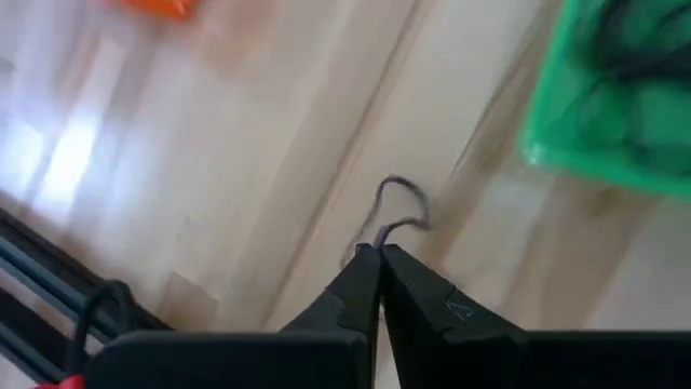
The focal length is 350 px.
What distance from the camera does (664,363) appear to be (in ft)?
0.116

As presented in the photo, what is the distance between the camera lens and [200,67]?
0.699 ft

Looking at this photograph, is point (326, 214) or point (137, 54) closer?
point (326, 214)

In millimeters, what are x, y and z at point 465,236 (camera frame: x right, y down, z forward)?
(60, 20, 178)

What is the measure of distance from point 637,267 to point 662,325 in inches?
1.10

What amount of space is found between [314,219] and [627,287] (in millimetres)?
156

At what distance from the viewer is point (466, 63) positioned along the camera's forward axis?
0.574 ft

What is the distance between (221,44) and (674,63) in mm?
227

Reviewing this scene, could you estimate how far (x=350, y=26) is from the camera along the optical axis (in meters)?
0.189

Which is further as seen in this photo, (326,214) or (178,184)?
(178,184)

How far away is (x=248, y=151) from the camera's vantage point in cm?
20.7

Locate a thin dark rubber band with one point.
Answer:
(396,208)

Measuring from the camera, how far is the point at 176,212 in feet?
0.727

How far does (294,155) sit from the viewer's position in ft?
0.656

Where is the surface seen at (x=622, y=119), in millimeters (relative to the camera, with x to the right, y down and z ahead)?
(123, -35, 156)

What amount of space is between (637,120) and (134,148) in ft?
0.917

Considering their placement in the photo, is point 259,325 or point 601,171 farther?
point 259,325

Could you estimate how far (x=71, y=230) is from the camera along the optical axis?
9.62 inches
